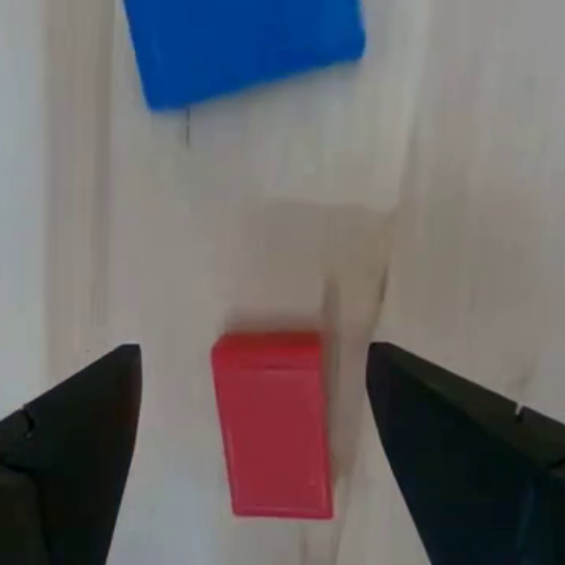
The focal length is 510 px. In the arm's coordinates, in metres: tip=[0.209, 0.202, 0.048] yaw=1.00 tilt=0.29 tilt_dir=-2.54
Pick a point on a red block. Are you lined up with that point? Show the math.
Red block: at (266, 363)
Going straight down, the gripper lands at: (296, 291)
Error right in the picture ≈ -0.006 m
Error up in the picture ≈ -0.018 m
Picture right, in the arm's axes = (cos(yaw), sin(yaw)) = (cos(1.00), sin(1.00)) = (0.540, 0.841)
Picture up, in the arm's axes = (-sin(yaw), cos(yaw)) = (-0.841, 0.540)
Move = error right × picture right + error up × picture up = -0.006 × (0.540, 0.841) + (-0.018) × (-0.841, 0.540) = (0.012, -0.015) m
Goal = tip + move = (0.209, 0.202) + (0.012, -0.015) = (0.221, 0.187) m
Distance to move = √(0.012² + (-0.015)²) = 0.019 m
Lined up (within 0.02 m)? 0.019 < 0.02, so yes
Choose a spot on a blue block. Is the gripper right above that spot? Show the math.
Blue block: at (217, 46)
Going straight down, the gripper lands at: (296, 291)
Error right in the picture ≈ -0.022 m
Error up in the picture ≈ 0.074 m
Picture right, in the arm's axes = (cos(yaw), sin(yaw)) = (cos(1.00), sin(1.00)) = (0.540, 0.841)
Picture up, in the arm's axes = (-sin(yaw), cos(yaw)) = (-0.841, 0.540)
Move = error right × picture right + error up × picture up = -0.022 × (0.540, 0.841) + 0.074 × (-0.841, 0.540) = (-0.074, 0.021) m
Goal = tip + move = (0.209, 0.202) + (-0.074, 0.021) = (0.135, 0.223) m
Distance to move = √((-0.074)² + 0.021²) = 0.077 m
Lined up (within 0.02 m)? 0.077 ≥ 0.02, so no
